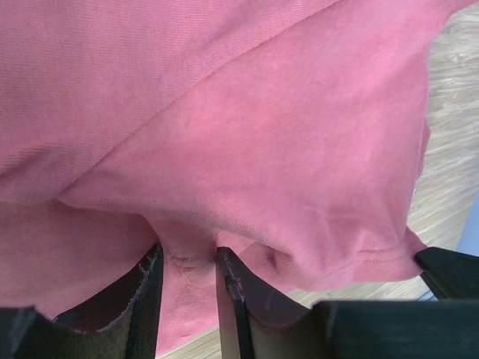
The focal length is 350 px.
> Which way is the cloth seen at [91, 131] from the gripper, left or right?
Left
